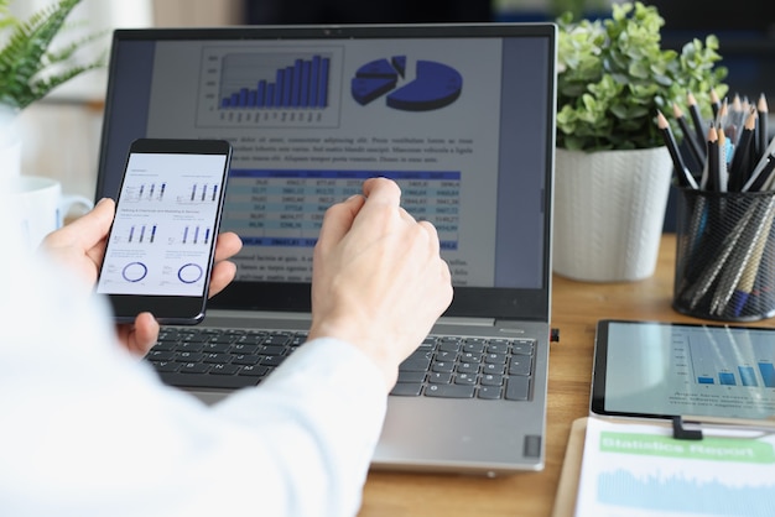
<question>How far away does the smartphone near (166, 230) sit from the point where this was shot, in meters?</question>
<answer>1.094 meters</answer>
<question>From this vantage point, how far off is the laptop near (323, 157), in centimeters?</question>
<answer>123.1 centimeters</answer>
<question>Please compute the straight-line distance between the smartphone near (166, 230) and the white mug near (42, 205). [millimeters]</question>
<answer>183 millimeters</answer>
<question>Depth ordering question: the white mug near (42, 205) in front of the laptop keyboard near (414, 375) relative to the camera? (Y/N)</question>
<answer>N</answer>
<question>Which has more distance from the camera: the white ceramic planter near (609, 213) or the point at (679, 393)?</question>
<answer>the white ceramic planter near (609, 213)</answer>
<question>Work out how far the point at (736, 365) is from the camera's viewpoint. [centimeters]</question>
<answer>108.8 centimeters</answer>
